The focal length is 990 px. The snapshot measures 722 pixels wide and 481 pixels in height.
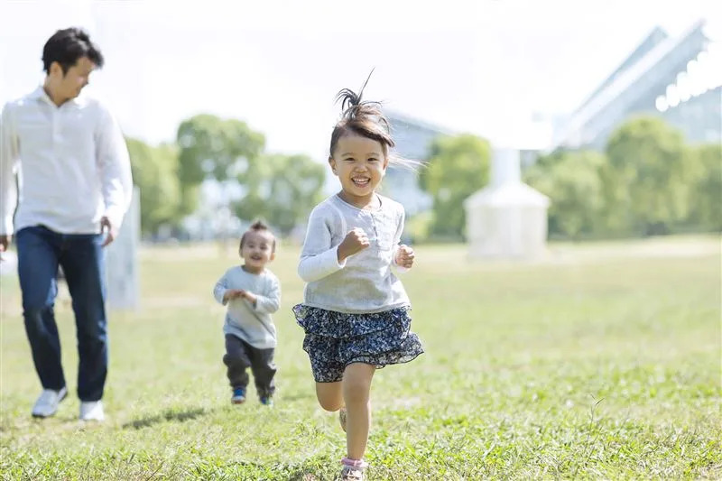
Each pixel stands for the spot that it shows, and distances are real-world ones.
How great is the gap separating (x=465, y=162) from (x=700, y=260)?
20811 mm

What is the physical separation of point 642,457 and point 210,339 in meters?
7.36

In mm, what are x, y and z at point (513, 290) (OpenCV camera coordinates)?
(2949, 957, 19141)

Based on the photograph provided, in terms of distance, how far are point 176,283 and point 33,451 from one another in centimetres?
1925

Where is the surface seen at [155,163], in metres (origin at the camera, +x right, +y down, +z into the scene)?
(-9.00, -3.36, 43.50)

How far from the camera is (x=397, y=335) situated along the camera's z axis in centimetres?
348

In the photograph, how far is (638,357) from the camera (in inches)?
316

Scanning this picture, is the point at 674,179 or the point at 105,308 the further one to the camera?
the point at 674,179

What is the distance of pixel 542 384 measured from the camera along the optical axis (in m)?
6.20

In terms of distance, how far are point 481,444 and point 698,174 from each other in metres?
42.2

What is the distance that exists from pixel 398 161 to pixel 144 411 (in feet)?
7.05

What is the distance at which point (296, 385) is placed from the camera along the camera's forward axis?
6426 mm

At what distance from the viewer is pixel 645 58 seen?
1371 inches

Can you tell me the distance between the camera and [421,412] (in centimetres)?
488

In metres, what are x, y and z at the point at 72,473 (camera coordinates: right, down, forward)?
(-1.05, 0.85, 3.63)

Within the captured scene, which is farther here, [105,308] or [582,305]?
[582,305]

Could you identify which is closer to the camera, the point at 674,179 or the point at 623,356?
the point at 623,356

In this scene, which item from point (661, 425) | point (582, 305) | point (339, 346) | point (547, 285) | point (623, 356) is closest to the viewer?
point (339, 346)

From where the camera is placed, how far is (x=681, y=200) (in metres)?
42.7

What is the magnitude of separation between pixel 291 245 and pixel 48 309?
113ft

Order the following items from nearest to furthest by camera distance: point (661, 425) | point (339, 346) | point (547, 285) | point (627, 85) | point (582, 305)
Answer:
point (339, 346), point (661, 425), point (582, 305), point (547, 285), point (627, 85)

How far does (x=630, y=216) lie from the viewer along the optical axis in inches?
1753

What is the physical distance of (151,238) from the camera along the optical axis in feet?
169
